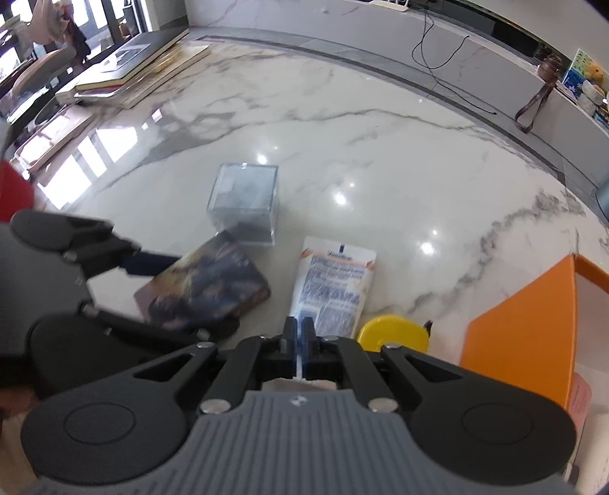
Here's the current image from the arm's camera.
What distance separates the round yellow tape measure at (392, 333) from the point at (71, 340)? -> about 17.6 cm
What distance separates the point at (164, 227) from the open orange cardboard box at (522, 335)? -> about 28.0 cm
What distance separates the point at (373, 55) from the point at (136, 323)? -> about 166.8 cm
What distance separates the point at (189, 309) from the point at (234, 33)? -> about 205.6 cm
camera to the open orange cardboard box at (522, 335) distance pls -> about 11.6 cm
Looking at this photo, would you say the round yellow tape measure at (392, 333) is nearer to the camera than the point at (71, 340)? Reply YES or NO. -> NO
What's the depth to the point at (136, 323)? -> about 11.3 cm
